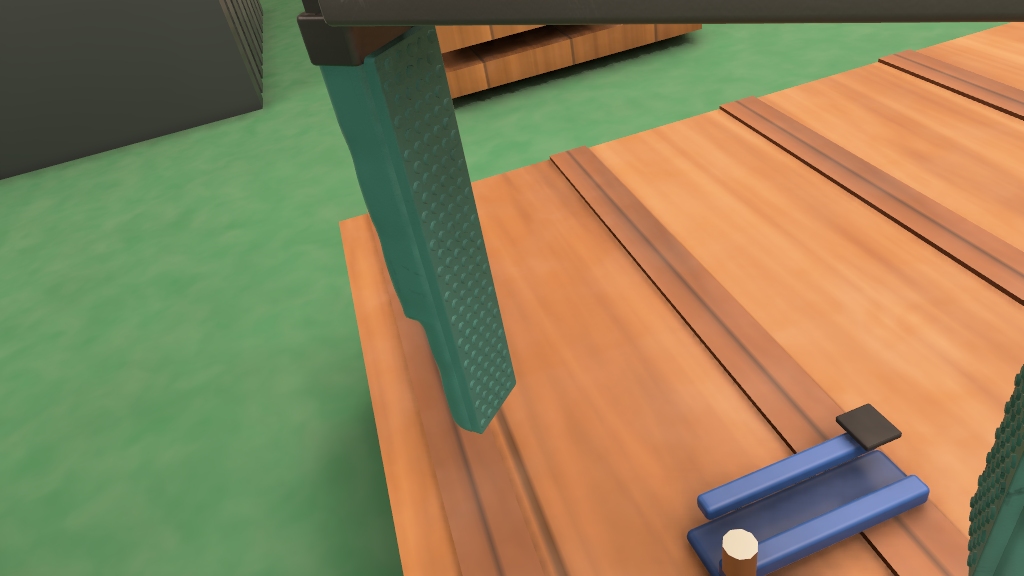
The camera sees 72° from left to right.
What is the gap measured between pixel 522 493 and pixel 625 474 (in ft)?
0.15

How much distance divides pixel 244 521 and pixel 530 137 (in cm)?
62.4

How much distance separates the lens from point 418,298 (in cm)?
19.0

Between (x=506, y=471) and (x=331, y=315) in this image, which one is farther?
(x=331, y=315)

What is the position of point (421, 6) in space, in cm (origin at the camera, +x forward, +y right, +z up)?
(12.1, -1.6, 4.8)

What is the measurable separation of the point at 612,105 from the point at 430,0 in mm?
920

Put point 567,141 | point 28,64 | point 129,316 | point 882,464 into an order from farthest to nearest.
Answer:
point 28,64 → point 567,141 → point 129,316 → point 882,464

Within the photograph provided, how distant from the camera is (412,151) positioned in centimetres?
16.5

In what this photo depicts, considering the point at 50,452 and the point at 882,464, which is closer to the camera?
the point at 882,464

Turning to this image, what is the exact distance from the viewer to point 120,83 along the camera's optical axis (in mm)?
1159

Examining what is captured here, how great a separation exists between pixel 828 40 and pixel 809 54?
0.06m

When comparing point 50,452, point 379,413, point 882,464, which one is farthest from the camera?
point 50,452

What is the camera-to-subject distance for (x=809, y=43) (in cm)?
105.6

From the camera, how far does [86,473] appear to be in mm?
592

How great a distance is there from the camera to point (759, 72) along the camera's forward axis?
3.294 feet

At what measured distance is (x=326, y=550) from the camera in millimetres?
490

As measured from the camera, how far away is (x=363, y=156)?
0.17 metres

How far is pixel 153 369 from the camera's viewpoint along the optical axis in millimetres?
691

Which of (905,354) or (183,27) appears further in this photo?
(183,27)

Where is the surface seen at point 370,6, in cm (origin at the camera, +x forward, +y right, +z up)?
(12.6, -2.5, 5.1)

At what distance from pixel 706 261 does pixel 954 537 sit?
0.20m

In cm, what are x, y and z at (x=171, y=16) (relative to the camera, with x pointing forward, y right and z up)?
(112.8, -54.7, 43.6)

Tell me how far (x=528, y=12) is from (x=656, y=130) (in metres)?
0.47
